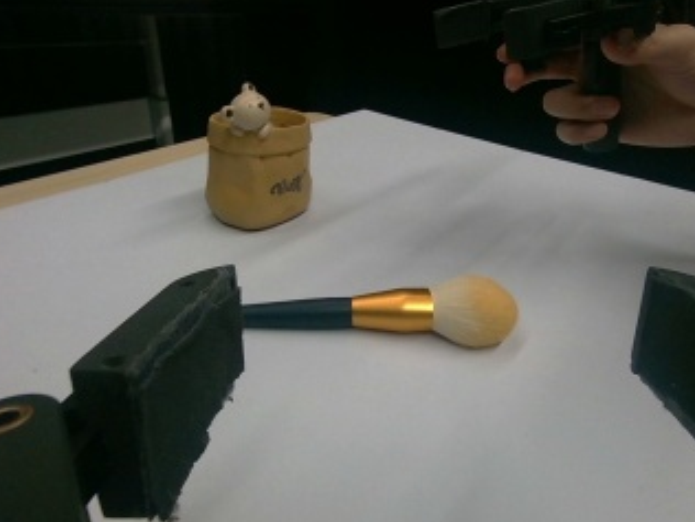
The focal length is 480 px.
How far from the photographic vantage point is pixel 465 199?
455 millimetres

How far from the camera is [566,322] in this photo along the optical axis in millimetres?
297

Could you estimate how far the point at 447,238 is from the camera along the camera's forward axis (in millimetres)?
385

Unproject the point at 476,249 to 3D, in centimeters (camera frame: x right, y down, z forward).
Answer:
(10.3, -0.9, 37.3)

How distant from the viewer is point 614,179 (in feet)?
1.737

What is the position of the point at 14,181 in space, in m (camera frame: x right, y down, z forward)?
(-1.025, -0.246, 1.580)

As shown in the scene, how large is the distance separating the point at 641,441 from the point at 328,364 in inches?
6.37

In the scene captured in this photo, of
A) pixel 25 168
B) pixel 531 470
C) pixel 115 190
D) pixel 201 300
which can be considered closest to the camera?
pixel 201 300

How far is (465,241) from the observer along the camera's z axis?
0.384 m

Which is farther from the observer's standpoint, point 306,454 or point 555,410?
point 555,410

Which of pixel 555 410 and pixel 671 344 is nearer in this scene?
pixel 671 344

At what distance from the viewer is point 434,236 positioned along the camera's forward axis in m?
0.386

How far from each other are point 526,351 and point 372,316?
9.4 cm

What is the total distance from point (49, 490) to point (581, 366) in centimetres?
27.3

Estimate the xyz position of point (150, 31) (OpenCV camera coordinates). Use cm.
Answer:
(-64.2, -75.2, 163.1)

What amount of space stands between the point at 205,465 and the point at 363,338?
4.25 inches

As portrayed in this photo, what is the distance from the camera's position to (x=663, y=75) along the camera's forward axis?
0.933ft

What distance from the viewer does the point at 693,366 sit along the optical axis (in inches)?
2.99

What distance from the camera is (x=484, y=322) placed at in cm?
26.2

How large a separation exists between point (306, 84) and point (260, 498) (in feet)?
5.079

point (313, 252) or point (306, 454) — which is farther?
point (313, 252)

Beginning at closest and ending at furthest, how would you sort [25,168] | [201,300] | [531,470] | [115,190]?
[201,300] < [531,470] < [115,190] < [25,168]

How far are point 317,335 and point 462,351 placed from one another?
8.4cm
